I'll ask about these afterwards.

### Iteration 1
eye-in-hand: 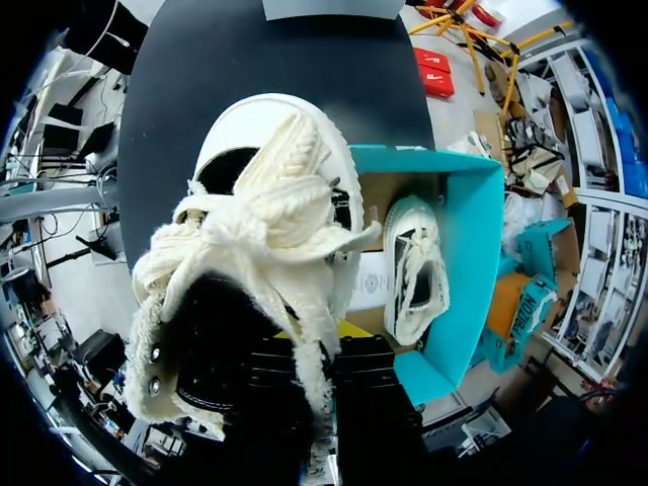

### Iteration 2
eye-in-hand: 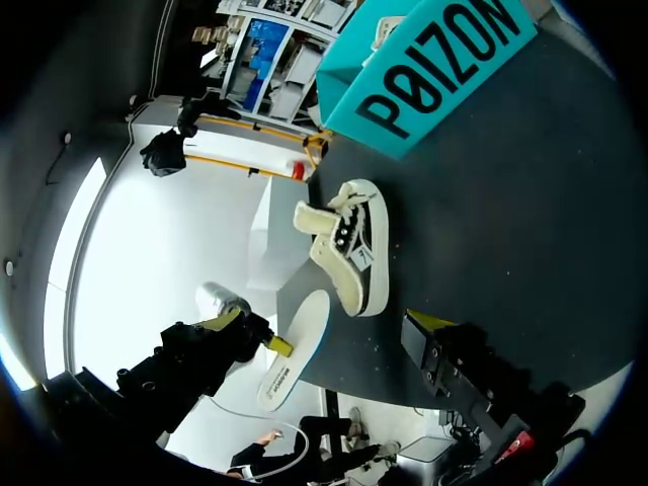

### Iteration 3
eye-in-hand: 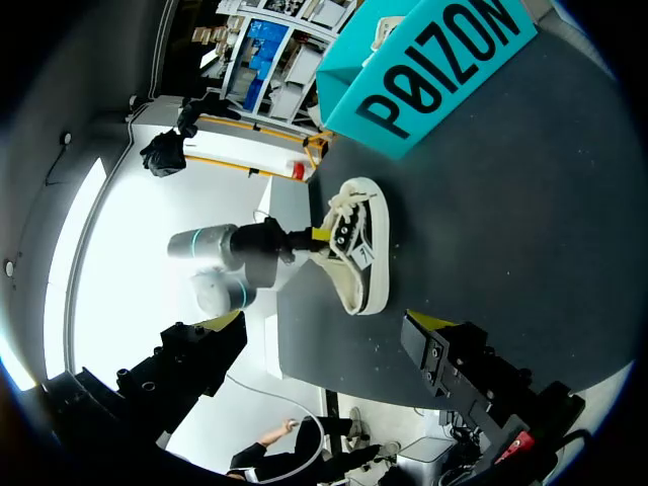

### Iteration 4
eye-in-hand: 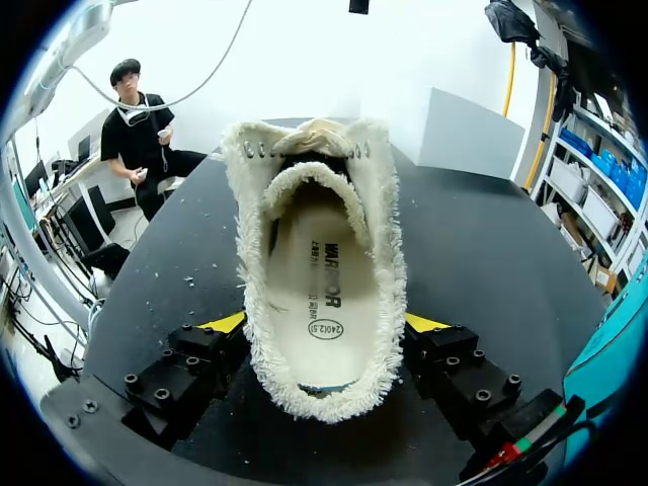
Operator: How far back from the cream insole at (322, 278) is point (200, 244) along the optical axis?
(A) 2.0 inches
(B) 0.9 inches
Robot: (A)
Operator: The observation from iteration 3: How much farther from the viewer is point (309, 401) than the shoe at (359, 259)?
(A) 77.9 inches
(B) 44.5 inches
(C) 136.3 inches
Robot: (B)
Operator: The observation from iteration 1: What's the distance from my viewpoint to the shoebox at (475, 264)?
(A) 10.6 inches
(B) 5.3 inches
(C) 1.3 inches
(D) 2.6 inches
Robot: (A)
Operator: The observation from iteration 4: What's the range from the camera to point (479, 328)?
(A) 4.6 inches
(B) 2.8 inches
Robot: (A)
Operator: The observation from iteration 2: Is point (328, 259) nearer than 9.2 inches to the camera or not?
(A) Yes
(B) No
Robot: (B)
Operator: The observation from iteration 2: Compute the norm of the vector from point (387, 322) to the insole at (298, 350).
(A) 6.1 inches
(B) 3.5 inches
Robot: (A)
